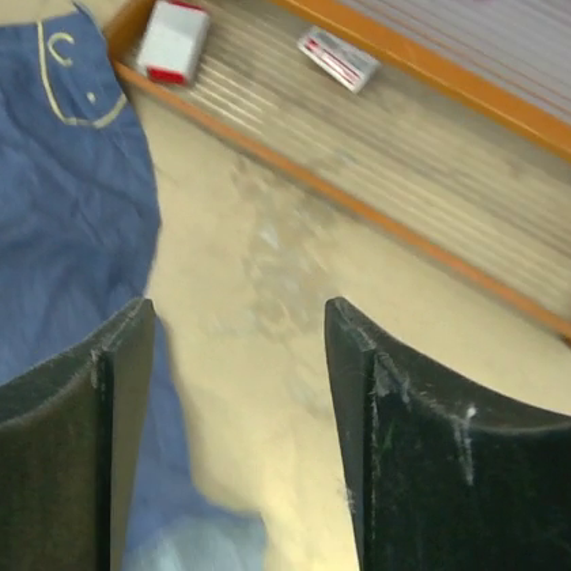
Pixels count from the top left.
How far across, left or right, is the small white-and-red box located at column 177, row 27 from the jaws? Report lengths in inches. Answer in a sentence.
For the fingers to line up with the small white-and-red box located at column 177, row 27, the hand should shift 2.3 in left.
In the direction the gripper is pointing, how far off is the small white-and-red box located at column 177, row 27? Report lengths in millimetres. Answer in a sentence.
Counting only the direction the gripper points, the small white-and-red box located at column 177, row 27 is ahead of the jaw tips by 390 mm.
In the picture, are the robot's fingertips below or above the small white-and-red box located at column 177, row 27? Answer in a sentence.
The robot's fingertips appear below the small white-and-red box located at column 177, row 27 in the picture.
